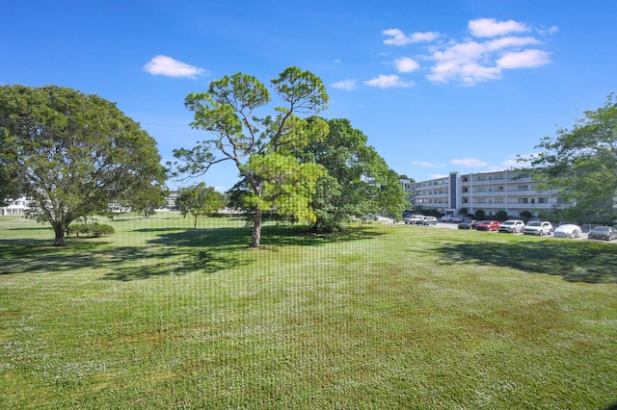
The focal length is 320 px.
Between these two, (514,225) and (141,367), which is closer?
(141,367)

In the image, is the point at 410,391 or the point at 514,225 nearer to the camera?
the point at 410,391

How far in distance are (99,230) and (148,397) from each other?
61.9 feet

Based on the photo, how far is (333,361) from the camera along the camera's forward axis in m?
3.66

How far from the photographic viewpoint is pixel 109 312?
5242 mm

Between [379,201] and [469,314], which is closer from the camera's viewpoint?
[469,314]

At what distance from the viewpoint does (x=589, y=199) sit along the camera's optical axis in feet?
36.6

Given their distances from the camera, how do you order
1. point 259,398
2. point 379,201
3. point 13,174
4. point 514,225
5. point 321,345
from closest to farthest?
point 259,398, point 321,345, point 13,174, point 379,201, point 514,225

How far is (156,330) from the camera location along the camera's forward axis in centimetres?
452

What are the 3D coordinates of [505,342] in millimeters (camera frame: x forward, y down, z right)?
(4168, 1784, 2560)

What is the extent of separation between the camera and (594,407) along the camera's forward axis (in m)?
2.97

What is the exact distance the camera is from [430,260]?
32.3 feet

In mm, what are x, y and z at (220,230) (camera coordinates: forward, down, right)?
(23453, 1867, -6445)

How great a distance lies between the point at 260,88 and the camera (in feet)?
39.0

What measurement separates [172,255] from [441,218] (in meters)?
39.2

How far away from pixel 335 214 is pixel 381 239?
8.60 feet

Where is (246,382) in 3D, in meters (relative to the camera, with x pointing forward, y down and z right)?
(3.25, 1.80, -0.63)

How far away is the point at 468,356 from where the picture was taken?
378 cm

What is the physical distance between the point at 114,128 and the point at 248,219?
26.0 ft

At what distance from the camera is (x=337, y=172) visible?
17.1 m

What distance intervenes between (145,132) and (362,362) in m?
14.8

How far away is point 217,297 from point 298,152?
36.6ft

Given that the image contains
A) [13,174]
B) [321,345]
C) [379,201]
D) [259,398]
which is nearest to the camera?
[259,398]
